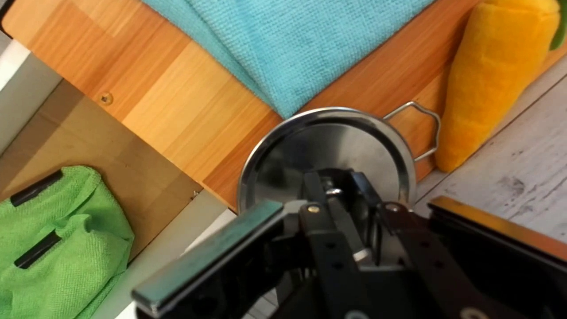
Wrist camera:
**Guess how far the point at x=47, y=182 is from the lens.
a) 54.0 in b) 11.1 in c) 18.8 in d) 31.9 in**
b

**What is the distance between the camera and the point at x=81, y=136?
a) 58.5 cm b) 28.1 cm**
b

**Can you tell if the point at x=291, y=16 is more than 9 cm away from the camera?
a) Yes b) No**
a

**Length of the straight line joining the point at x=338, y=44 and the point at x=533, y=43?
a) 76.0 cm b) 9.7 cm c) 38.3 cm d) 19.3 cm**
b

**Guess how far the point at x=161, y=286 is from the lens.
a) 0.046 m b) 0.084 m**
b

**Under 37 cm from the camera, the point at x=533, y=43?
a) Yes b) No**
a

